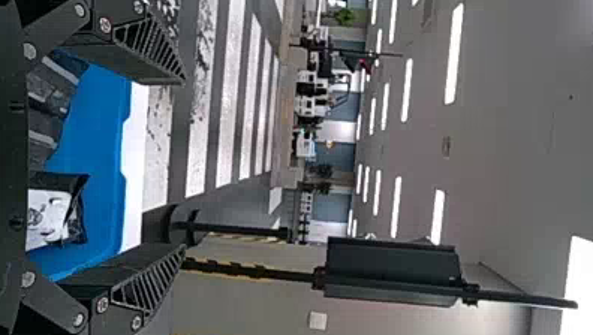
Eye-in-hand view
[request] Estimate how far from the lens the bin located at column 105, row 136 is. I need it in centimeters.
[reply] 45.8 centimeters or so.
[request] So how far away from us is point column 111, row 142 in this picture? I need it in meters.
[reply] Around 0.459 meters.
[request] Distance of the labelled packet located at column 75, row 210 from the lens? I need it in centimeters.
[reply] The depth is 43.2 centimeters.
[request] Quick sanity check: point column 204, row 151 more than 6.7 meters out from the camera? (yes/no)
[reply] no
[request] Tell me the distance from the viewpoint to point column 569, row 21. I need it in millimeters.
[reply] It's about 2216 millimeters away.
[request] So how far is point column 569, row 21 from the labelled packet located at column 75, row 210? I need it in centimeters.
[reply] I get 303.3 centimeters.
